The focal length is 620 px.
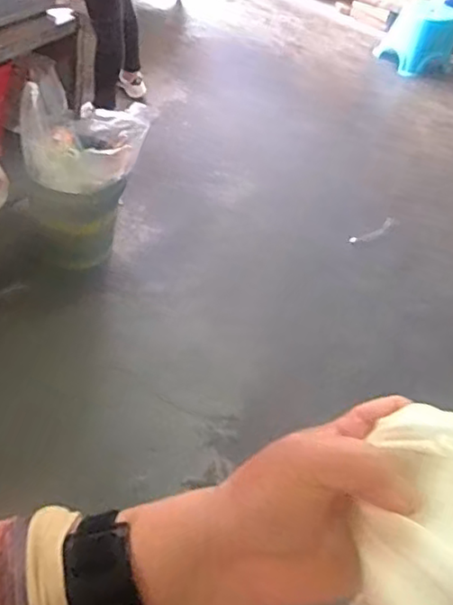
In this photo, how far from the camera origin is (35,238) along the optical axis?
6.188 ft

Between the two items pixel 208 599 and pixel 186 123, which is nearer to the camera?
pixel 208 599

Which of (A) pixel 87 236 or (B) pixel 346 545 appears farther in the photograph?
(A) pixel 87 236

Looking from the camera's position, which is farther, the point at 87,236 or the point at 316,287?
the point at 316,287

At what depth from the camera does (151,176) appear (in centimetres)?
236.5

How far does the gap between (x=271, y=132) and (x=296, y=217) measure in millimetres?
626

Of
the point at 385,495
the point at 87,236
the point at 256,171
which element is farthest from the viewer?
the point at 256,171

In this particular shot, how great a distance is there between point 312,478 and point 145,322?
68.40 inches

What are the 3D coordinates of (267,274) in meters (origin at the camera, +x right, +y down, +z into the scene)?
(0.122, -0.105, 2.141)

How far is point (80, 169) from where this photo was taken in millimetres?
1693

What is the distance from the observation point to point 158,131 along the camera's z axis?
2.542m

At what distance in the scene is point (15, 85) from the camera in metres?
1.848

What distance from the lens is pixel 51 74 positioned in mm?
1899

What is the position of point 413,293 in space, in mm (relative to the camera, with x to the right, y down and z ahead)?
(607, -48, 2254)

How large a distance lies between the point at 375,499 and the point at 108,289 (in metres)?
1.742

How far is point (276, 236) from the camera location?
2.259 meters

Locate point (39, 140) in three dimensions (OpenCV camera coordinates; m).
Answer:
(-0.528, -0.460, 1.647)

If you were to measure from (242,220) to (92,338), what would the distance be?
715mm

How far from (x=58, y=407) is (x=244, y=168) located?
46.59 inches

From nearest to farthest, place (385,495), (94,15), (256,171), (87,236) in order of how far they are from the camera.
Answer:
(385,495) → (87,236) → (94,15) → (256,171)

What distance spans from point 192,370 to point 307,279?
1.618 ft

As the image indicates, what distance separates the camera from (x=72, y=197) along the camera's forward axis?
1.839m

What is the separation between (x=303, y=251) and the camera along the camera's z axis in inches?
87.47
